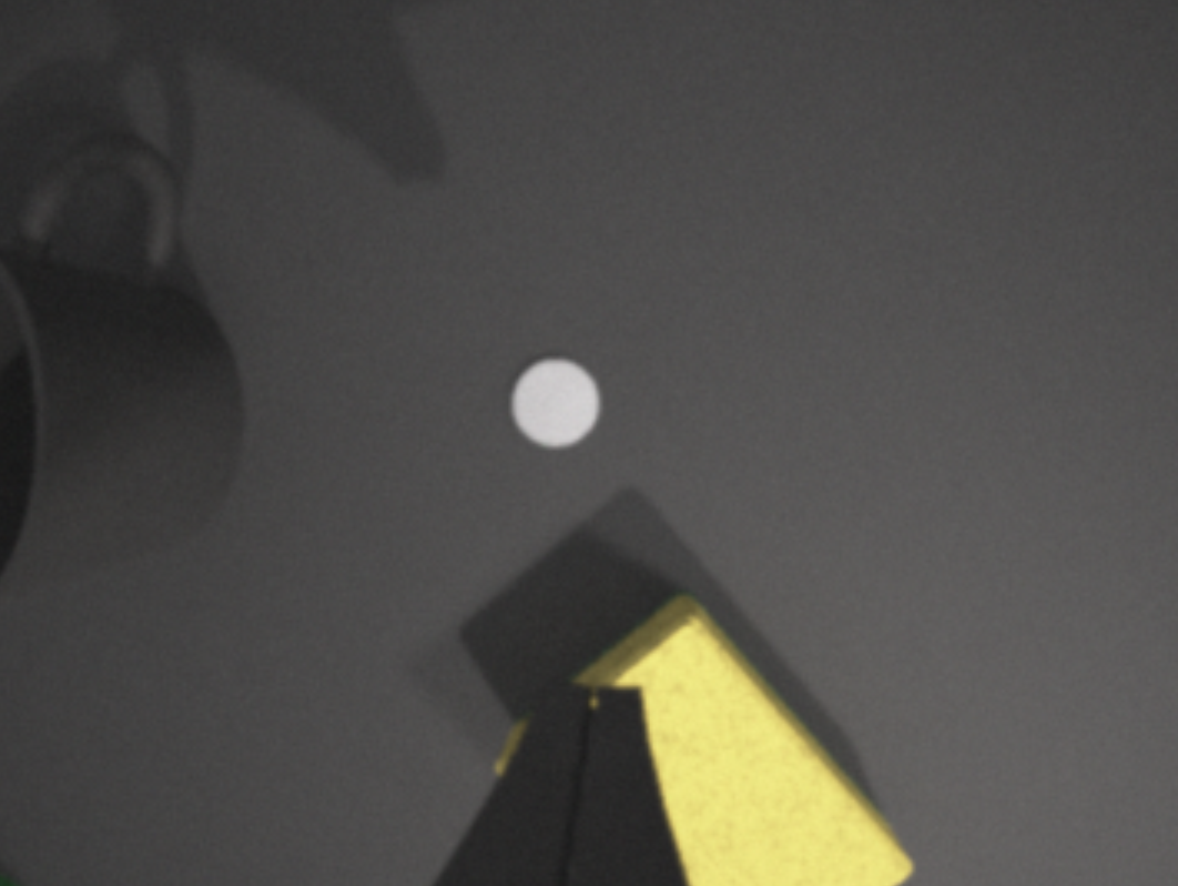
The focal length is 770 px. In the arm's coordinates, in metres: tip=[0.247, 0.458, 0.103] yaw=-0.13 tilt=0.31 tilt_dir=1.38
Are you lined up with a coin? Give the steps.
Coin: pixel (554, 401)
Spot straight below the gripper: (625, 561)
Offset right in the image ≈ -0.019 m
Offset up in the image ≈ 0.045 m
Image right, in the arm's axes = (cos(yaw), sin(yaw)) = (cos(-0.13), sin(-0.13)) = (0.992, -0.130)
Image up, in the arm's axes = (-sin(yaw), cos(yaw)) = (0.130, 0.992)
Move = offset right · image right + offset up · image up = -0.019 · (0.992, -0.130) + 0.045 · (0.130, 0.992) = (-0.013, 0.047) m
Goal = tip + move = (0.247, 0.458) + (-0.013, 0.047) = (0.234, 0.505) m
Length of the move = √((-0.013)² + 0.047²) = 0.049 m
Lined up (within 0.02 m)? 0.049 ≥ 0.02, so no
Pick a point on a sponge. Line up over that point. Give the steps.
Sponge: pixel (747, 791)
Spot straight below the gripper: (625, 561)
Offset right in the image ≈ 0.032 m
Offset up in the image ≈ -0.054 m
Image right, in the arm's axes = (cos(yaw), sin(yaw)) = (cos(-0.13), sin(-0.13)) = (0.992, -0.130)
Image up, in the arm's axes = (-sin(yaw), cos(yaw)) = (0.130, 0.992)
Move = offset right · image right + offset up · image up = 0.032 · (0.992, -0.130) + (-0.054) · (0.130, 0.992) = (0.025, -0.058) m
Goal = tip + move = (0.247, 0.458) + (0.025, -0.058) = (0.272, 0.400) m
Length of the move = √(0.025² + (-0.058)²) = 0.063 m
Lined up before the move (within 0.02 m)? 0.063 ≥ 0.02, so no
